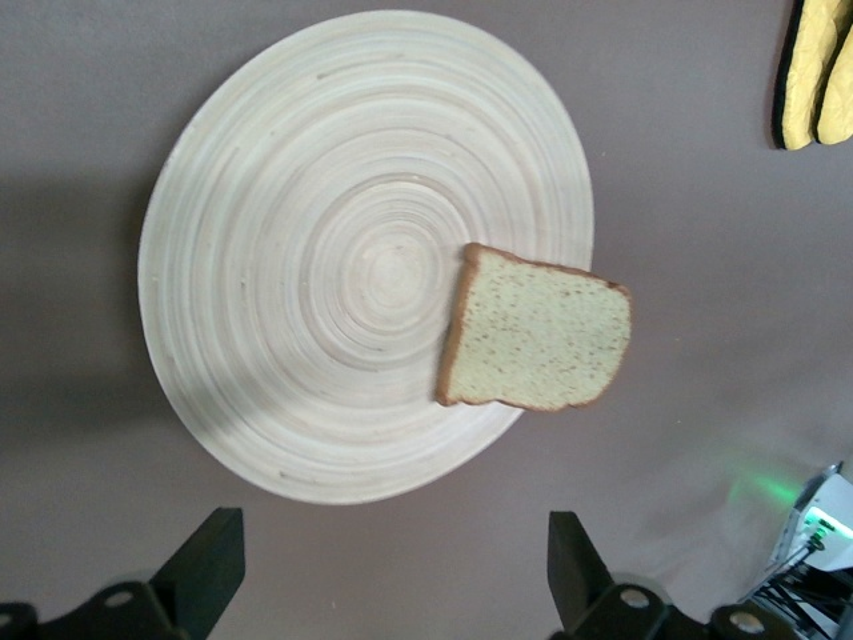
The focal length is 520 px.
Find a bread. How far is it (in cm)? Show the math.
Pixel: (540, 332)
Opposite edges: (522, 407), (553, 264)
Apparent span = √((553 - 522)² + (407 - 264)²) = 146 px
Physical span ≈ 10.8 cm
Depth = focal length × physical span / apparent span = 520 × 10.8 / 146 = 38.5 cm
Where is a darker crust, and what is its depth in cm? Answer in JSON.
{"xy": [475, 250], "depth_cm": 34.8}
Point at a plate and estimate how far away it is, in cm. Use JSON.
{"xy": [383, 140], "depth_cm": 29.8}
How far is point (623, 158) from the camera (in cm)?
42.5
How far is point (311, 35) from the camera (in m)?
0.239
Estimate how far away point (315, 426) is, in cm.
33.7
